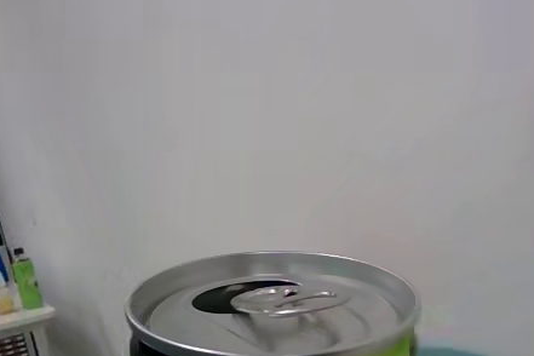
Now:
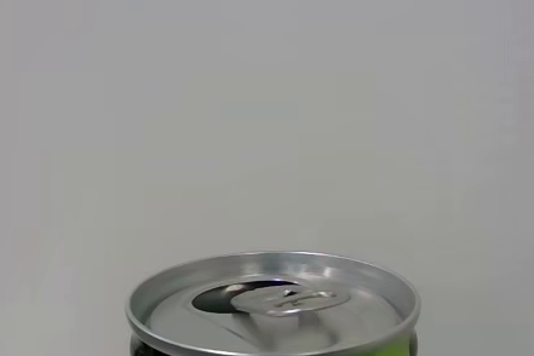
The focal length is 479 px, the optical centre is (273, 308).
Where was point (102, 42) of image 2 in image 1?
[338, 114]
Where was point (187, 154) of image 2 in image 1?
[373, 165]
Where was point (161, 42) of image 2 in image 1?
[366, 115]
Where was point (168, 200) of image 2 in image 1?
[361, 188]
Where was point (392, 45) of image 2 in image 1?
[464, 119]
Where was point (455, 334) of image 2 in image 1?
[489, 246]
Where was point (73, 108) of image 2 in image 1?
[318, 143]
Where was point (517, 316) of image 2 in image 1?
[514, 235]
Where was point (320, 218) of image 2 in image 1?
[432, 194]
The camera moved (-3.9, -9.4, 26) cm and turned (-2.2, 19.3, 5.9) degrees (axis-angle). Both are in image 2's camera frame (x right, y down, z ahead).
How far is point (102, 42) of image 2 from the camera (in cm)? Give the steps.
Match in image 1: (338, 114)
Lens distortion: small
Without the rotation = (338, 114) rotated by (2.2, -19.3, -5.9) degrees = (153, 91)
Parallax in x = 153 - 102 = 51 px
Pixels from centre = 153 - 273 = -120 px
Depth = (focal length * move right - pixels from centre * move ahead) / parallax = (479 * (-3.9) - (-120) * 26) / 51 = (-1868.1 - (-3120)) / 51 = 1251.9 / 51 = 24.5 cm
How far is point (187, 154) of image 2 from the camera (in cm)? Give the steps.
Match in image 1: (373, 165)
Lens distortion: small
Without the rotation = (373, 165) rotated by (2.2, -19.3, -5.9) degrees = (194, 145)
Parallax in y = 145 - 154 = -9 px, too small to triangulate
Estimated depth ~ 23.5 cm
